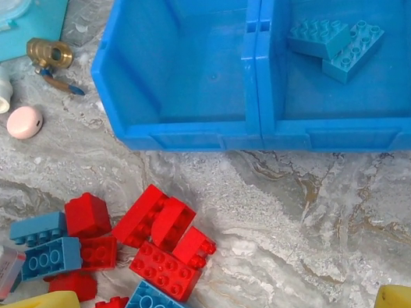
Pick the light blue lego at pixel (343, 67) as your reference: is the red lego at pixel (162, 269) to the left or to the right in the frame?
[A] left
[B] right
A
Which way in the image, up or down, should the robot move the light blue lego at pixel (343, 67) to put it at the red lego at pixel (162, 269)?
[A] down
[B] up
A
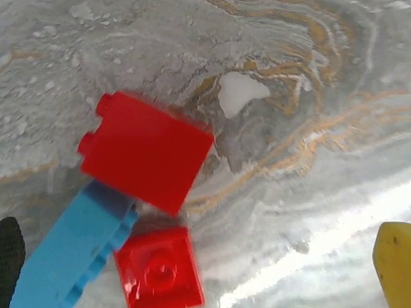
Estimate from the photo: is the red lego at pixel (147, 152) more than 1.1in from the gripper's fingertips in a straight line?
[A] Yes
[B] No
A
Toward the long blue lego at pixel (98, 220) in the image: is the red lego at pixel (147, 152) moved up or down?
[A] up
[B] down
B
